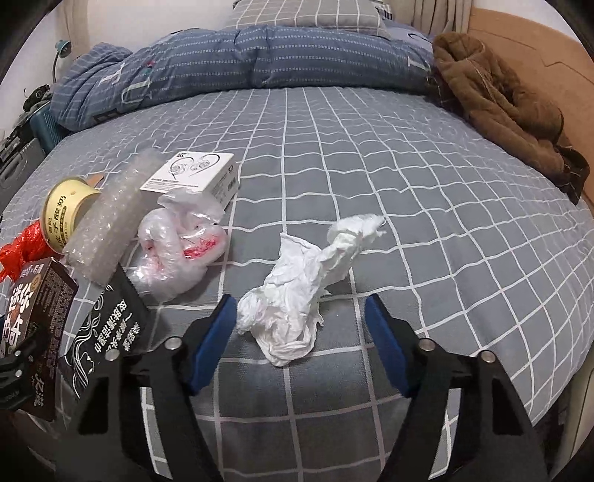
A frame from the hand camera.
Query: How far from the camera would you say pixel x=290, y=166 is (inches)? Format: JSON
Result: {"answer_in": 10}
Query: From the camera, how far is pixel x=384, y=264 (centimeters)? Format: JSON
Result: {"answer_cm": 17}
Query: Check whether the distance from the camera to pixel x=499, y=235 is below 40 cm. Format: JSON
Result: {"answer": true}
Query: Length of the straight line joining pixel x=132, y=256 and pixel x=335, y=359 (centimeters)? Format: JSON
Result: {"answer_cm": 19}
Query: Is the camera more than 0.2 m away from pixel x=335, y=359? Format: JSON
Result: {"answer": false}
